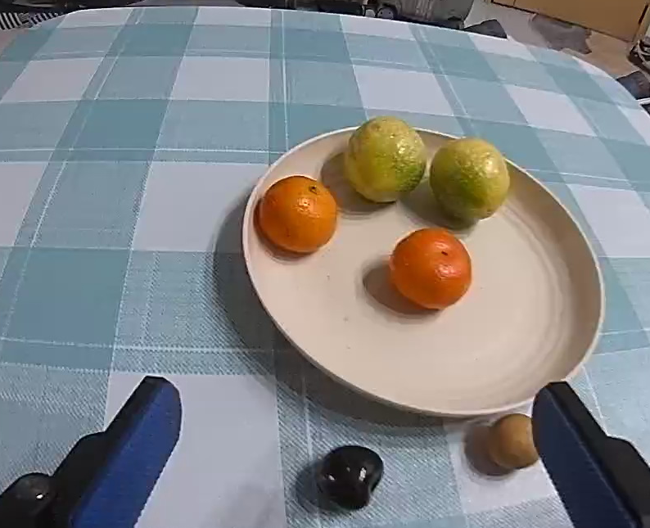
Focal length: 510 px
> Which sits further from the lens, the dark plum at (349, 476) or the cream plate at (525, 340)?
cream plate
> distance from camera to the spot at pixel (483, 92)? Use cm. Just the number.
45.4
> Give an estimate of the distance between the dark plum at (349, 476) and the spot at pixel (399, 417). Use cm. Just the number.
5.1
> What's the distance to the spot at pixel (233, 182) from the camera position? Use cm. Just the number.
31.8
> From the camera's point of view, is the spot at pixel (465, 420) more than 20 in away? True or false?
False.
